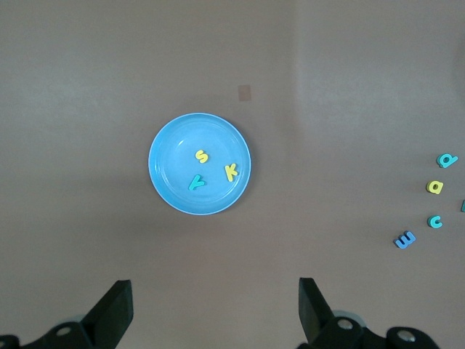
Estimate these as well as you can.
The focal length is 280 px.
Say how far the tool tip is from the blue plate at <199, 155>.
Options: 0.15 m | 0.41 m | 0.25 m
0.41 m
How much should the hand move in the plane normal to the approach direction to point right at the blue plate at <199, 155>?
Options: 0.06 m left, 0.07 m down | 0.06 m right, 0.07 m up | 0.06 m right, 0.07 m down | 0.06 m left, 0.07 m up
0.06 m left, 0.07 m up
